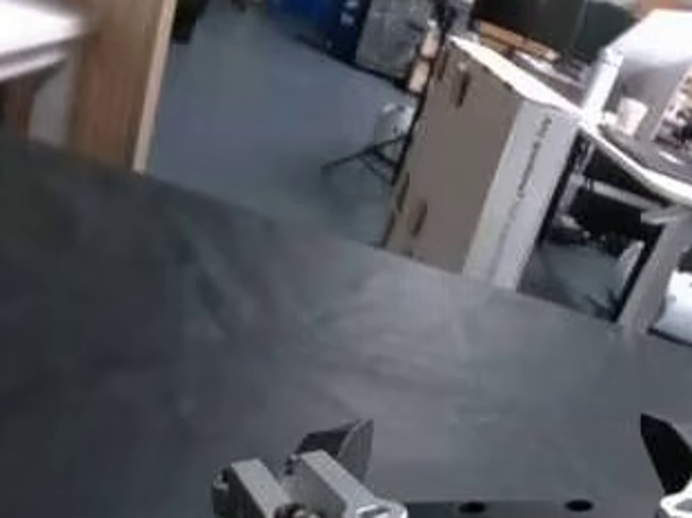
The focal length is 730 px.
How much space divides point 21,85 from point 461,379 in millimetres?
890

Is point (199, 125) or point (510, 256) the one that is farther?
point (199, 125)

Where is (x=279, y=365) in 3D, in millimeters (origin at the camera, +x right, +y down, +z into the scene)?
(-35, 59, 420)

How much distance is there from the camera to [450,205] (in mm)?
1428

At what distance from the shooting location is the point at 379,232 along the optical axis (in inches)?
114.67

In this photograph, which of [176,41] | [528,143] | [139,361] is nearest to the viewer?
[139,361]

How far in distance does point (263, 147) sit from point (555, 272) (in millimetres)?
1424

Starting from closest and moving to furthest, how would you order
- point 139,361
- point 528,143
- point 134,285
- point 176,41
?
point 139,361 → point 134,285 → point 528,143 → point 176,41

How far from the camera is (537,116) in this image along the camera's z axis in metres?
1.163

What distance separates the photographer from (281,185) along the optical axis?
308.4 cm

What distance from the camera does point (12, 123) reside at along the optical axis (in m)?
1.139

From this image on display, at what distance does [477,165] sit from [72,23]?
66.7cm

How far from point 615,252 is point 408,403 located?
11.830ft

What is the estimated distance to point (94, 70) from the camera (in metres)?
1.131

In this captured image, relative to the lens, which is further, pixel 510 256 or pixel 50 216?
pixel 510 256

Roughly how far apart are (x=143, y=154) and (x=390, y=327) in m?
0.721

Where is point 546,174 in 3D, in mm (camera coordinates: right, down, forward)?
(340, -144, 1205)

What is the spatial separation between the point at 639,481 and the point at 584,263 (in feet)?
10.066

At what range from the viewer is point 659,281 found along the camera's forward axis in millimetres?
1525

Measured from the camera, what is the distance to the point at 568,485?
39.0cm

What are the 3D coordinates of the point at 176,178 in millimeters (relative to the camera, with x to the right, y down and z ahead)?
(-593, -290, 2803)

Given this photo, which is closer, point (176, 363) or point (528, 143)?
point (176, 363)

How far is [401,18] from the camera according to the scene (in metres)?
5.622
